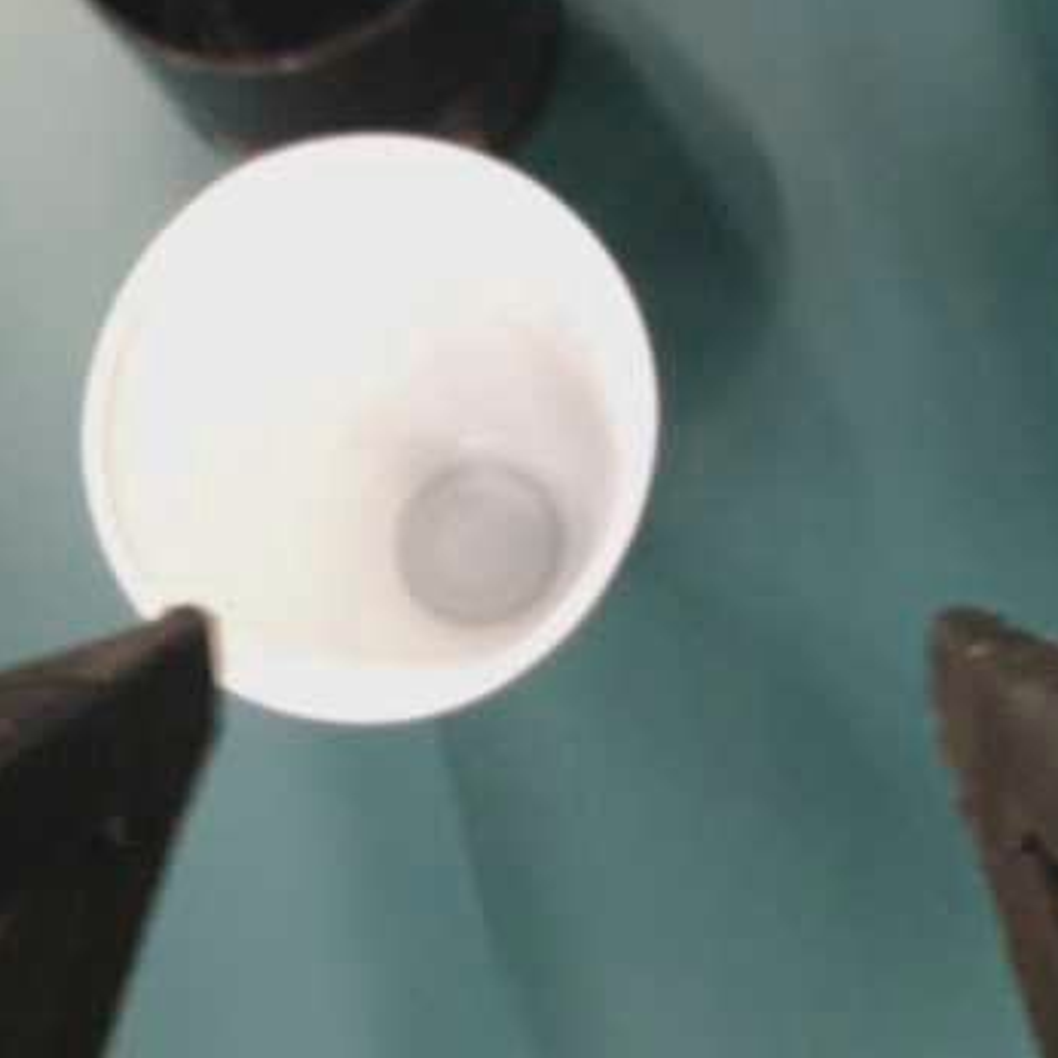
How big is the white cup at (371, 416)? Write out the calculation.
Real size: about 8.2 cm
Endpoints: (371, 136), (371, 723)
Apparent size = 723 - 136 = 587 px
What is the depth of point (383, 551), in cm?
32.3
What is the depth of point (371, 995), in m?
0.314
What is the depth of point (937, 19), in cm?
33.3
